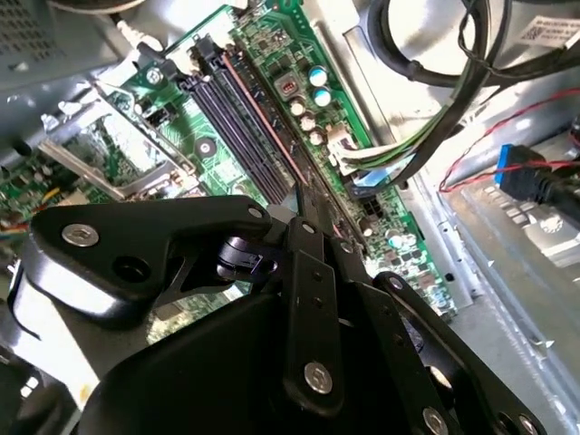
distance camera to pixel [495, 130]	0.20 m.
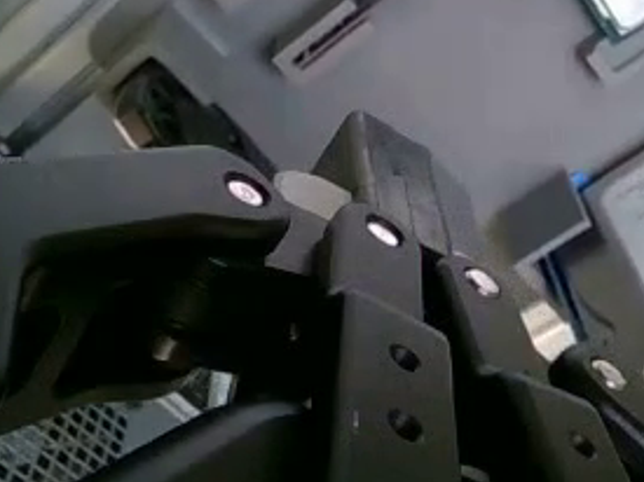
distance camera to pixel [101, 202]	0.09 m.
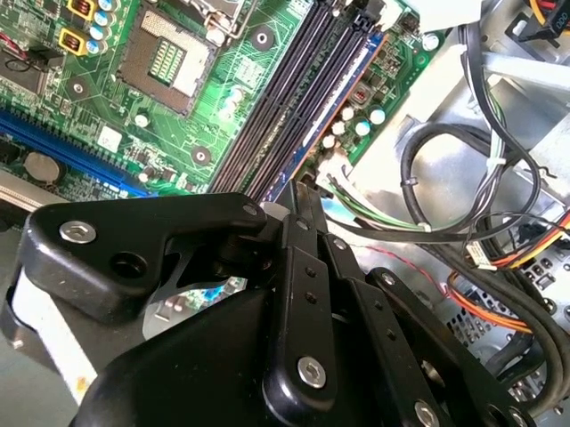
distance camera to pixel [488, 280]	0.18 m.
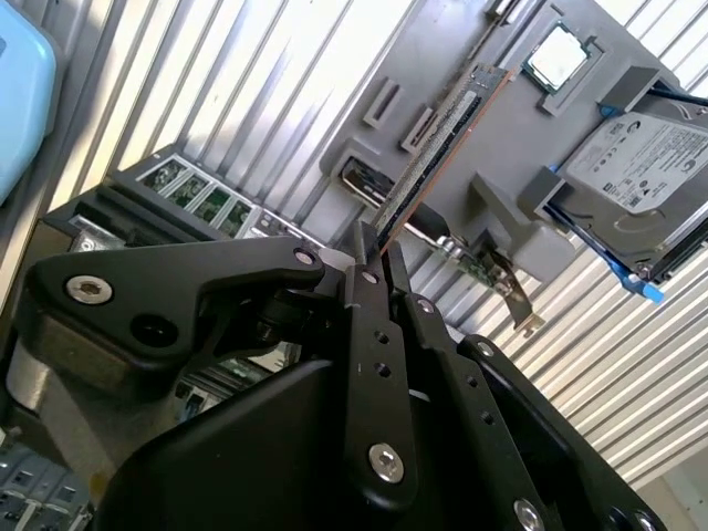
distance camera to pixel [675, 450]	0.53 m.
